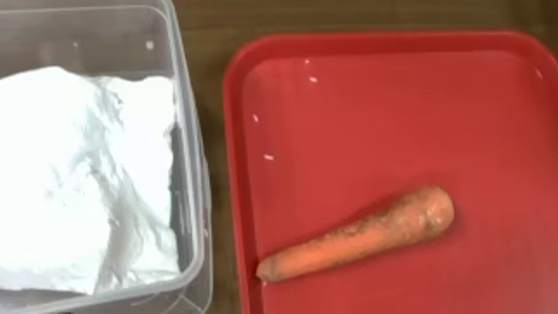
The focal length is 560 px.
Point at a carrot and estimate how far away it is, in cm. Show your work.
Position in the image: (418, 217)
Edges: (257, 270), (453, 204)
Span in the image = sqrt((453 - 257)**2 + (270 - 204)**2) = 207 px
True span ~ 14.4 cm
Depth = focal length * true span / span in the image = 560 * 14.4 / 207 = 39.0 cm
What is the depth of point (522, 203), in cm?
46.3
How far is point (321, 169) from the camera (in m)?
0.433
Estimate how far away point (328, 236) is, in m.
0.396
